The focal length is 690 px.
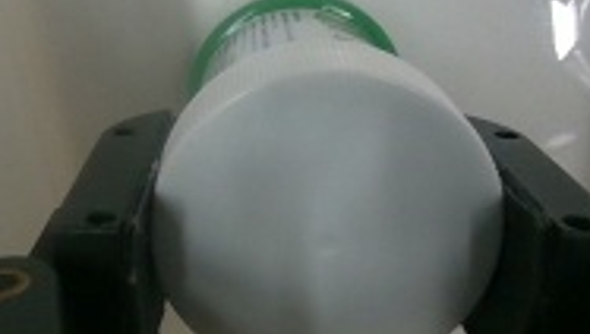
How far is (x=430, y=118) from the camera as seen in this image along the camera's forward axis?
0.077m

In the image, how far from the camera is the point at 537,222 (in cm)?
7.8

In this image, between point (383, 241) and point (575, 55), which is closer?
point (383, 241)

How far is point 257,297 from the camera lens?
8.3 centimetres

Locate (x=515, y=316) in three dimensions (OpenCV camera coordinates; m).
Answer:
(0.025, 0.017, 0.082)

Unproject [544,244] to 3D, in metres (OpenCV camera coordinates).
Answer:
(0.027, 0.008, 0.077)

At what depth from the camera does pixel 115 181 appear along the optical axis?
0.273 feet

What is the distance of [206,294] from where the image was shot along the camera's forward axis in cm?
8.4

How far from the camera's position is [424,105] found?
0.077 m

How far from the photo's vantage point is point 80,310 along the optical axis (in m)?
0.075

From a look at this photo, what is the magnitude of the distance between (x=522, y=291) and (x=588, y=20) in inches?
3.16

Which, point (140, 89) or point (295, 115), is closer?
point (295, 115)

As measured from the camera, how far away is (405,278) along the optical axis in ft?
0.272

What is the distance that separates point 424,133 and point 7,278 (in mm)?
47

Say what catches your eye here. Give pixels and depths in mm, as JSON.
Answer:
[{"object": "white-capped bottle", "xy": [323, 218], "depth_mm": 80}]

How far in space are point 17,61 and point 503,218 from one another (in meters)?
0.099
